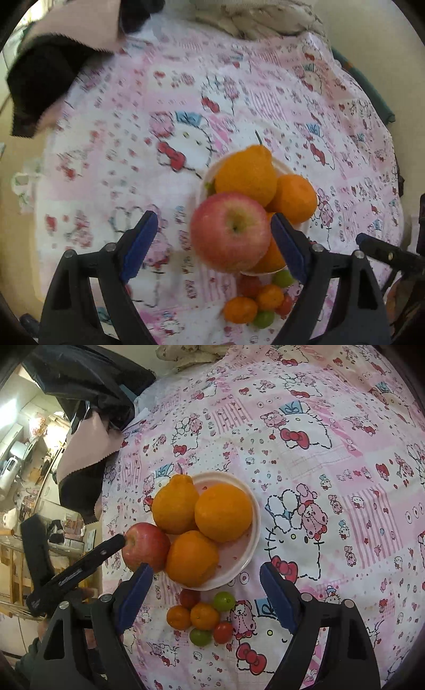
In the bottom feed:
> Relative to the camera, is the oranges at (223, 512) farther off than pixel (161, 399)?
nope
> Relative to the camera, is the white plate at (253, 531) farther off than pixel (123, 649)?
yep
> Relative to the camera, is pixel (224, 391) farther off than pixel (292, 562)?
yep
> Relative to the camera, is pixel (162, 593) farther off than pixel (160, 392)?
nope
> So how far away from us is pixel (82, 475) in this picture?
Roughly 0.401 metres.
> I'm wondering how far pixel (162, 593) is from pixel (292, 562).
Around 0.235 metres, point to point.
